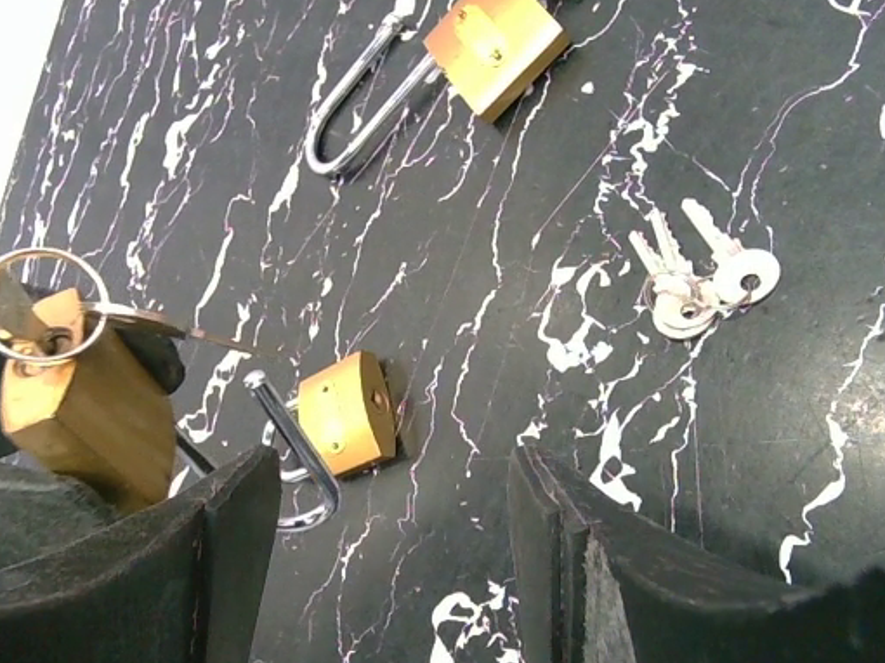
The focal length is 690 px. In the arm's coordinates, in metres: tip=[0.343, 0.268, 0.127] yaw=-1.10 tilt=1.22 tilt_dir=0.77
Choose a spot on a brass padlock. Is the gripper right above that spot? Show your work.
Brass padlock: at (346, 415)
Spot straight below the gripper: (392, 456)
Offset right in the image ≈ -0.100 m
Offset up in the image ≈ 0.034 m
Image right, in the arm's axes = (cos(yaw), sin(yaw)) = (cos(-1.10), sin(-1.10)) = (0.454, -0.891)
Image up, in the arm's axes = (-sin(yaw), cos(yaw)) = (0.891, 0.454)
Move = offset right * image right + offset up * image up = -0.100 * (0.454, -0.891) + 0.034 * (0.891, 0.454) = (-0.015, 0.105) m
New position = tip + move = (0.343, 0.268) + (-0.015, 0.105) = (0.328, 0.373) m
Length of the move = sqrt((-0.015)^2 + 0.105^2) = 0.106 m
Lined up (within 0.02 m)? 0.106 >= 0.02, so no
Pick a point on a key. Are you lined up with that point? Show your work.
Key: at (747, 276)
Spot straight below the gripper: (392, 456)
Offset right in the image ≈ 0.055 m
Offset up in the image ≈ 0.063 m
Image right, in the arm's axes = (cos(yaw), sin(yaw)) = (cos(-1.10), sin(-1.10)) = (0.454, -0.891)
Image up, in the arm's axes = (-sin(yaw), cos(yaw)) = (0.891, 0.454)
Move = offset right * image right + offset up * image up = 0.055 * (0.454, -0.891) + 0.063 * (0.891, 0.454) = (0.081, -0.020) m
New position = tip + move = (0.343, 0.268) + (0.081, -0.020) = (0.424, 0.248) m
Length of the move = sqrt(0.081^2 + (-0.020)^2) = 0.083 m
Lined up (within 0.02 m)? 0.083 >= 0.02, so no
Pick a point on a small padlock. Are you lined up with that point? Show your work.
Small padlock: at (495, 42)
Spot straight below the gripper: (392, 456)
Offset right in the image ≈ -0.022 m, after correcting for the viewing angle (in raw pixels, the point is right of the landing spot)
Offset up in the image ≈ 0.176 m
Image right, in the arm's axes = (cos(yaw), sin(yaw)) = (cos(-1.10), sin(-1.10)) = (0.454, -0.891)
Image up, in the arm's axes = (-sin(yaw), cos(yaw)) = (0.891, 0.454)
Move = offset right * image right + offset up * image up = -0.022 * (0.454, -0.891) + 0.176 * (0.891, 0.454) = (0.147, 0.100) m
New position = tip + move = (0.343, 0.268) + (0.147, 0.100) = (0.490, 0.368) m
Length of the move = sqrt(0.147^2 + 0.100^2) = 0.178 m
Lined up (within 0.02 m)? 0.178 >= 0.02, so no
